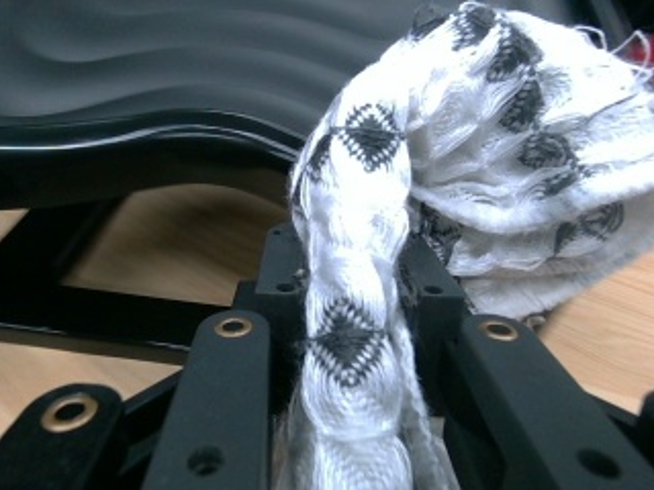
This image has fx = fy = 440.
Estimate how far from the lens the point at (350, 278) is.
75 mm

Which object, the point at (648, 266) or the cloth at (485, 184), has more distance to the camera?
the point at (648, 266)

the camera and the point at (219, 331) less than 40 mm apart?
no

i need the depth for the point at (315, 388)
71 mm

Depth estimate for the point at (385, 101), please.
84 mm

